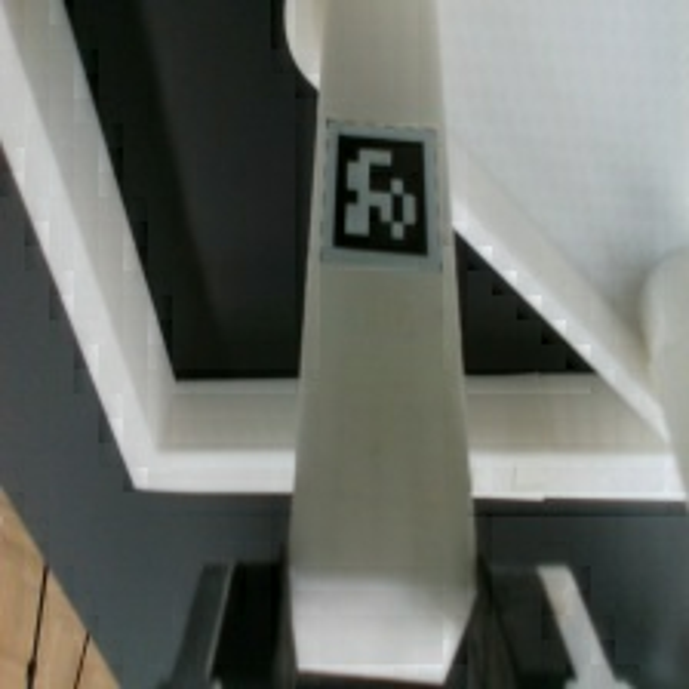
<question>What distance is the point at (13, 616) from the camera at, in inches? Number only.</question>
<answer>86.2</answer>
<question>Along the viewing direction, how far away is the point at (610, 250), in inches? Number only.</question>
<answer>8.8</answer>
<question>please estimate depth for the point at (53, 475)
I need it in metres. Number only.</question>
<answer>0.339</answer>
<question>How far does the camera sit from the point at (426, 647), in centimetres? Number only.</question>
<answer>8.0</answer>
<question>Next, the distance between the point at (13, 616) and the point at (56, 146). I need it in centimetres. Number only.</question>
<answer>254.6</answer>
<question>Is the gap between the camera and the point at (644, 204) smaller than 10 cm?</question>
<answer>Nope.</answer>
